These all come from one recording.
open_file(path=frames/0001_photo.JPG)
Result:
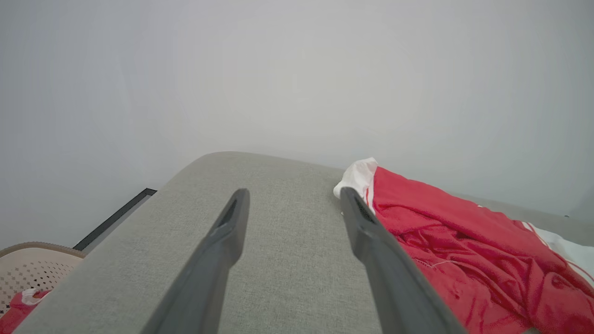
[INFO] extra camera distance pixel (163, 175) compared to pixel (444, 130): 13.0 centimetres
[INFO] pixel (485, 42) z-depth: 47.4 centimetres
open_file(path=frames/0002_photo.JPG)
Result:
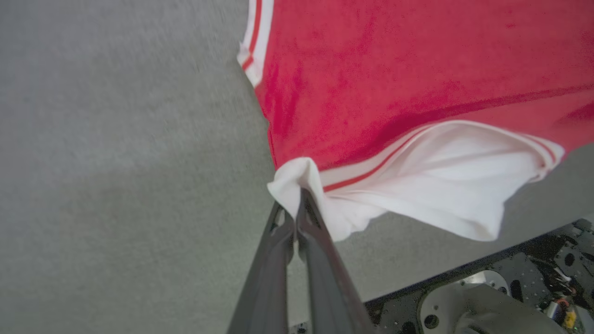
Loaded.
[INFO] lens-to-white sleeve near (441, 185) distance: 15.4 centimetres
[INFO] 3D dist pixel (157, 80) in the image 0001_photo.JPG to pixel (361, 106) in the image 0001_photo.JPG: 50.2 centimetres
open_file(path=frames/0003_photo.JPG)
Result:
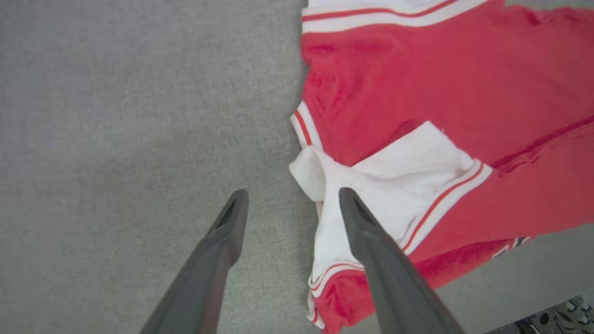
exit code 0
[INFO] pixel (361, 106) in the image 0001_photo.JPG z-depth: 55.2 centimetres
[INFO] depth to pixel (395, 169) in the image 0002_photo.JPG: 15.0 centimetres
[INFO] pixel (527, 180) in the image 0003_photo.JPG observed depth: 17.7 centimetres
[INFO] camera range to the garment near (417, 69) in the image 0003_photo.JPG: 16.8 centimetres
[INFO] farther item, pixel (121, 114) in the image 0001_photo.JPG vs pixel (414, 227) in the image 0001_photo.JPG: pixel (121, 114) in the image 0001_photo.JPG
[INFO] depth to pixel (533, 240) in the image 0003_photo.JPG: 19.2 centimetres
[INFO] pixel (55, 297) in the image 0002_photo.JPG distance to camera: 15.7 centimetres
